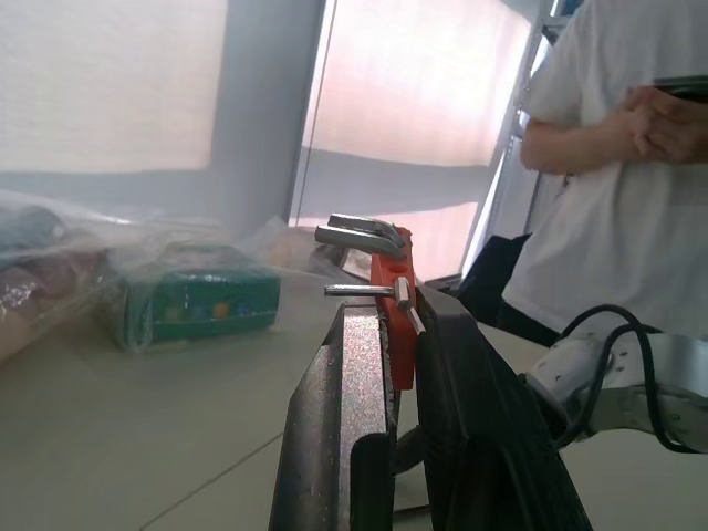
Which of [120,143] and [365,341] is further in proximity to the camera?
[120,143]

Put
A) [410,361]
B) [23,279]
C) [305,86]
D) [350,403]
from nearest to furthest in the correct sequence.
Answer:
[350,403]
[410,361]
[23,279]
[305,86]

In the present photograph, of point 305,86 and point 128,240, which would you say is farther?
point 305,86

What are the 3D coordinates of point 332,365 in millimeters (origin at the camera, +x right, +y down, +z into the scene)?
(-3, 16, 70)

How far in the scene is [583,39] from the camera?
0.762 m

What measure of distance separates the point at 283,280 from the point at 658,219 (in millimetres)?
639

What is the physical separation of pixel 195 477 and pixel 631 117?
2.450ft

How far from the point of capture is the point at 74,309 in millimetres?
408

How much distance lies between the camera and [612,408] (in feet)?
0.891

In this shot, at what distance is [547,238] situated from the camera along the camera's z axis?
2.799 feet

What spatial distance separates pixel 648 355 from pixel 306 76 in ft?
3.302

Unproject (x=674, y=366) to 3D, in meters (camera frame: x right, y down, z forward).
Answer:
(0.188, 0.058, 0.253)

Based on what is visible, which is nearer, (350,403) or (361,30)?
(350,403)

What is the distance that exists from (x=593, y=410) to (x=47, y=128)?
0.795 metres

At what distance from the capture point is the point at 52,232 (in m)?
0.433

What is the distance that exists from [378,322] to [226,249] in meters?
0.537

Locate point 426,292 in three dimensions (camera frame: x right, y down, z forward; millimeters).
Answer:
(15, 5, 91)

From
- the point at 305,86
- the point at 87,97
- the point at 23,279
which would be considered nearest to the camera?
the point at 23,279

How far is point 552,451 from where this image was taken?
0.061 metres

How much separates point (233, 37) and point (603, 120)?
2.338 feet

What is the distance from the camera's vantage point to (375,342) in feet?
0.243

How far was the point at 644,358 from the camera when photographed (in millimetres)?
257

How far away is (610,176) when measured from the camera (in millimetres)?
762
